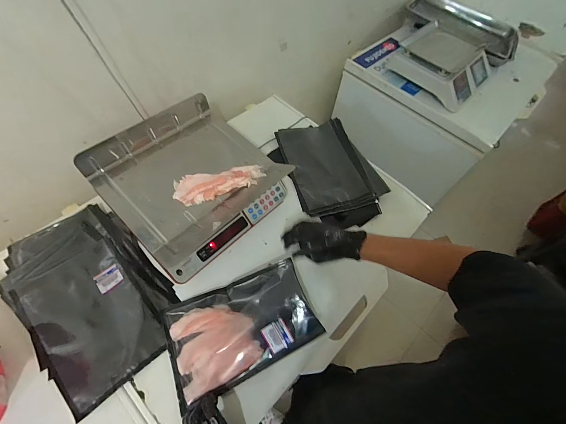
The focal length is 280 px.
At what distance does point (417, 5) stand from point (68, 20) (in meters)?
1.487

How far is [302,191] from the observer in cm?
79.0

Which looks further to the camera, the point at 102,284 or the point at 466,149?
the point at 466,149

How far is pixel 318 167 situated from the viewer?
0.830 metres

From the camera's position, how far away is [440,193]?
1.265 meters

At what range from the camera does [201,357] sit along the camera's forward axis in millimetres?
556

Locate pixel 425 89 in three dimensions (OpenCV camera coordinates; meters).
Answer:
(0.528, -0.456, 1.044)

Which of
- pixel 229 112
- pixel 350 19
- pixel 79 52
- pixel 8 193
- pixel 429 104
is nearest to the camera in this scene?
pixel 79 52

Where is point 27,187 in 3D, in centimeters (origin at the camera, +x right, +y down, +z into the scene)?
(-60.6, -5.7, 66.9)

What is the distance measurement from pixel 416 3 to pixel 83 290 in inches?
68.23

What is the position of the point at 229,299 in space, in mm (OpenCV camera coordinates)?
(-116, 192, 618)

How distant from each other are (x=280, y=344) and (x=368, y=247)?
25.9cm

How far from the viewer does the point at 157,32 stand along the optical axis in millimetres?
686

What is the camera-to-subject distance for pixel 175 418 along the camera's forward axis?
1.658 feet

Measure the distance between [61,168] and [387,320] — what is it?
2.937 ft

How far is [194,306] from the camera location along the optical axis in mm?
609

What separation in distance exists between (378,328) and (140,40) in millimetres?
917

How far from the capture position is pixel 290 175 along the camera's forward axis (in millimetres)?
805

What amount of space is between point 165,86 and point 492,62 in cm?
128.5

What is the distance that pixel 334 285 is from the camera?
67.1 cm

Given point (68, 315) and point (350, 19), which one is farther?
point (350, 19)

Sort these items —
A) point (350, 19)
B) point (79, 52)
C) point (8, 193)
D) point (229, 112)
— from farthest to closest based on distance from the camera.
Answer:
point (350, 19)
point (229, 112)
point (8, 193)
point (79, 52)

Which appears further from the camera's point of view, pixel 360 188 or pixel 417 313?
pixel 360 188
